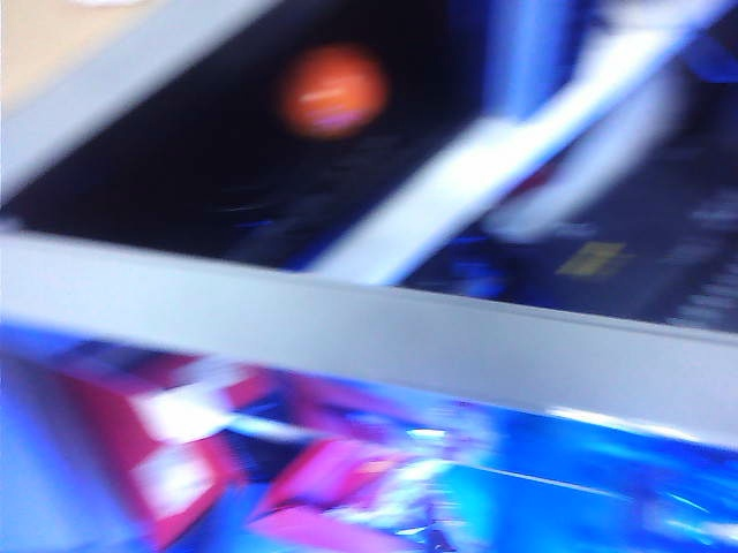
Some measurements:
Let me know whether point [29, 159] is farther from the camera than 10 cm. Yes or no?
Yes
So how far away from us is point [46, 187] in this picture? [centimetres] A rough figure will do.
23 cm
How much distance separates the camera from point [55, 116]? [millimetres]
235 mm
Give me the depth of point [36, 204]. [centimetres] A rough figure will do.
23 cm
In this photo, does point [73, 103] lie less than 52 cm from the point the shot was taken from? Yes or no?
Yes
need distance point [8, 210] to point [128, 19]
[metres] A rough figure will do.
0.11 m
